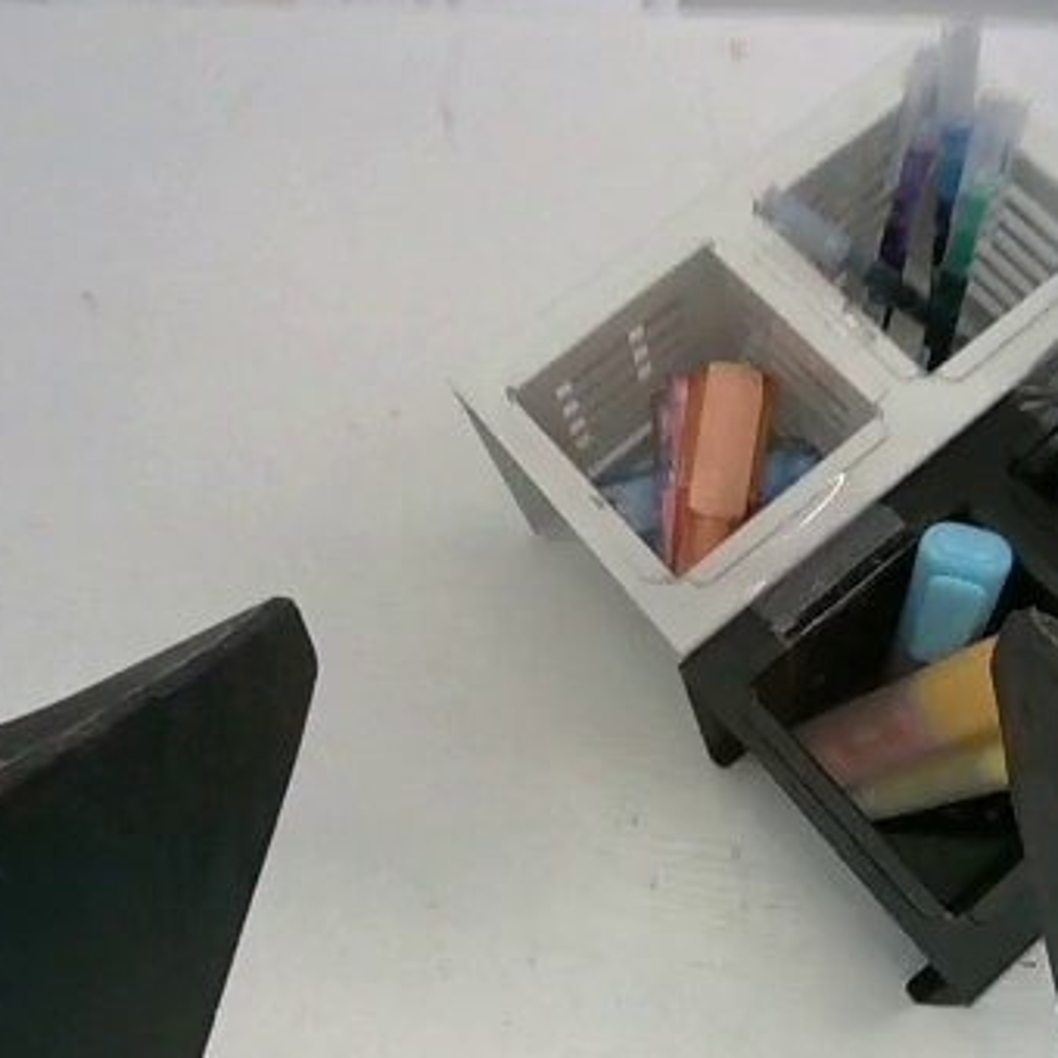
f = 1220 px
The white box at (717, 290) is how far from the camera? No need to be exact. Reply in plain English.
In camera coordinates, the white box at (717, 290) has a depth of 0.38 metres.
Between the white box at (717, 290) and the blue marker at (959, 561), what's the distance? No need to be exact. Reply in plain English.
The white box at (717, 290) and the blue marker at (959, 561) are 0.12 metres apart.
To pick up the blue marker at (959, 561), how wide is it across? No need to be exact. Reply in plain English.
The breadth of the blue marker at (959, 561) is about 0.02 metres.
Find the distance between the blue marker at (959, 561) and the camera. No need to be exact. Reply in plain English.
By my estimate, the blue marker at (959, 561) is 0.31 metres from the camera.
